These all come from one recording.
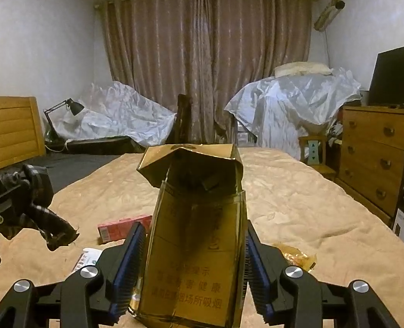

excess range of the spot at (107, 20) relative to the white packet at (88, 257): 2.1 m
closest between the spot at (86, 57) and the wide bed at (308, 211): the wide bed at (308, 211)
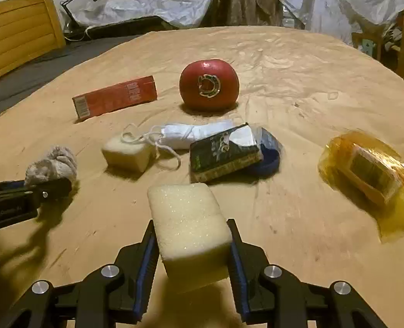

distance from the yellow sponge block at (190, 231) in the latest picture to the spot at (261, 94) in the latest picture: 0.3 m
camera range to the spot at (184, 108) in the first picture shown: 2.6 m
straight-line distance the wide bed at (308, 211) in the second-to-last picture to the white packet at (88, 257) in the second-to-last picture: 0.6 m
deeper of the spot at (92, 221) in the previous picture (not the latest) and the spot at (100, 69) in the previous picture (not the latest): the spot at (100, 69) in the previous picture (not the latest)
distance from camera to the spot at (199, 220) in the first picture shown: 0.1 m
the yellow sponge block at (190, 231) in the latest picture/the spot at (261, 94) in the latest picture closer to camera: the yellow sponge block at (190, 231) in the latest picture
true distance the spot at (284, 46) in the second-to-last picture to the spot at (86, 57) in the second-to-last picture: 2.5 m
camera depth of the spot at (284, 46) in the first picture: 2.5 m
